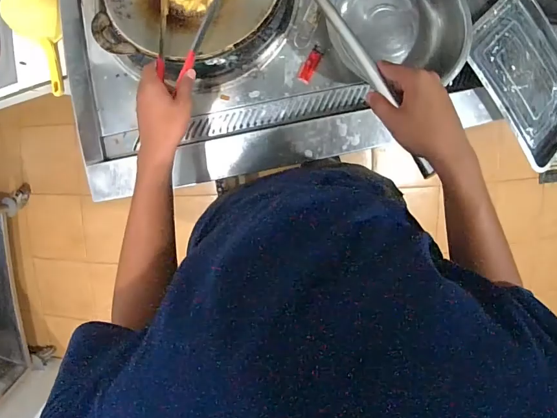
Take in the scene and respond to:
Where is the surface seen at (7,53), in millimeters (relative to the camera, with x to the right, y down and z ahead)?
(-630, -344, 718)

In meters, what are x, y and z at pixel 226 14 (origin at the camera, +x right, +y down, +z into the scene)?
(-0.092, -0.355, 0.664)

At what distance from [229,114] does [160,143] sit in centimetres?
26.9

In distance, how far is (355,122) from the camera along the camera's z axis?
2.359ft

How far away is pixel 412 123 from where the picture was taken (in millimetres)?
402

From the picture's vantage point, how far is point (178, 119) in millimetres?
516

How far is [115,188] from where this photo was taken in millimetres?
724

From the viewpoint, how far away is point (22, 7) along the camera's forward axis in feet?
1.98

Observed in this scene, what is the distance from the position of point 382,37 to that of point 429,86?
395 millimetres

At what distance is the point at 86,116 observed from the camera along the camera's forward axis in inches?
27.91

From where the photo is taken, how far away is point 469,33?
2.076ft

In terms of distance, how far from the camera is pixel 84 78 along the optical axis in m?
0.69

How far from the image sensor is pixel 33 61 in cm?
71.6

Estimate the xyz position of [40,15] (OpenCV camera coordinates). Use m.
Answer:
(-0.477, -0.377, 0.625)
